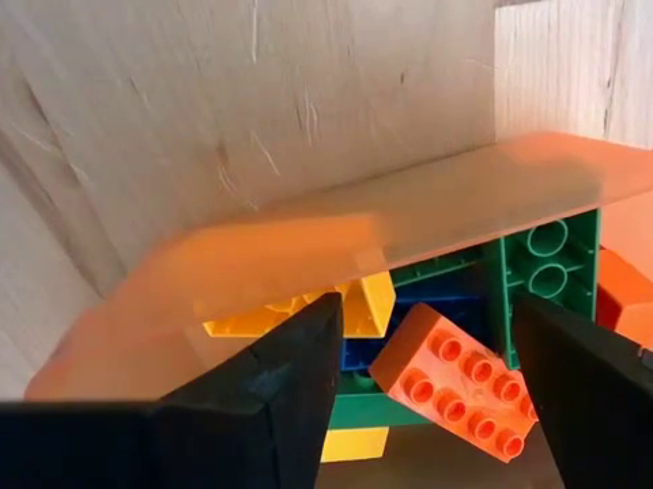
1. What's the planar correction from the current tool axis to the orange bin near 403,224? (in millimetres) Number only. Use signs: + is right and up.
[-7, +21]
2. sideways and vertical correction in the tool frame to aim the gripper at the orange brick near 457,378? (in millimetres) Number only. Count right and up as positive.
[+13, -40]
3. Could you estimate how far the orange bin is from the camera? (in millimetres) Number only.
115
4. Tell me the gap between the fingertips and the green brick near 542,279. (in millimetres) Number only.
53
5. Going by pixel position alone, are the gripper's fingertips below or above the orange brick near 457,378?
Above
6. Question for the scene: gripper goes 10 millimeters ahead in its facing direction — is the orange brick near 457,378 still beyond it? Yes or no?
Yes
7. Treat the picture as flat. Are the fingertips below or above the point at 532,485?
Above
